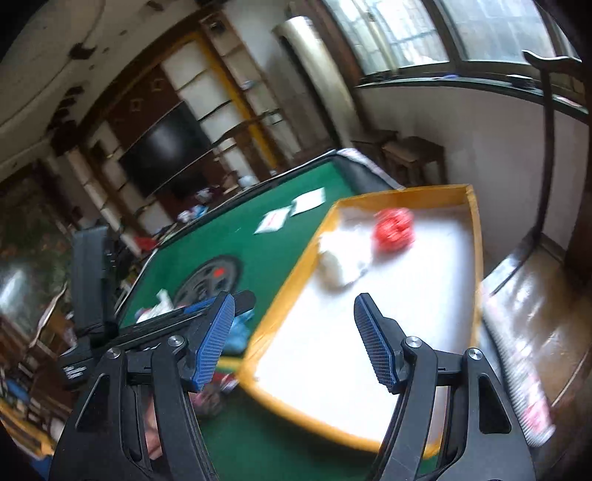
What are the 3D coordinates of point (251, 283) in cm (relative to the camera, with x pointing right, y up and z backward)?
(-7.9, -7.9, -43.0)

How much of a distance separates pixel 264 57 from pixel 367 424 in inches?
106.15

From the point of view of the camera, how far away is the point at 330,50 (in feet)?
5.199

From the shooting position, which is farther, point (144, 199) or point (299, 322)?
point (144, 199)

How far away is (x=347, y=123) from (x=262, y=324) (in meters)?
2.142

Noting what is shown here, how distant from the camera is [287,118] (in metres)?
2.214

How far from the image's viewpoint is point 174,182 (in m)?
2.675

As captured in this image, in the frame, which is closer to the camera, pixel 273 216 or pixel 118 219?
pixel 273 216

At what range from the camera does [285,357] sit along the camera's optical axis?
0.265 m

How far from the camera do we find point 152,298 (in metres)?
0.590

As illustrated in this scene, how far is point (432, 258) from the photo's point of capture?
256 millimetres

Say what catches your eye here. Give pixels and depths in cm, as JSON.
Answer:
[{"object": "cloth", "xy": [342, 259], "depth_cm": 29.3}, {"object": "red bag", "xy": [394, 229], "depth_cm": 28.9}, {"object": "box", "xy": [477, 252], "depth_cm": 18.1}]

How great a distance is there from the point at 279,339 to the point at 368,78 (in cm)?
213.9

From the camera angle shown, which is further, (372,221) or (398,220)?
(372,221)

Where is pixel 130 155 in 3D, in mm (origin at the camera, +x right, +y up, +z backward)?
(-2140, 1141, -2302)

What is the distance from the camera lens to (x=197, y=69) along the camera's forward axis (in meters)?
1.887

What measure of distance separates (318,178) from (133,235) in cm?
355.3

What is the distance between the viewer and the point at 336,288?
0.308 metres
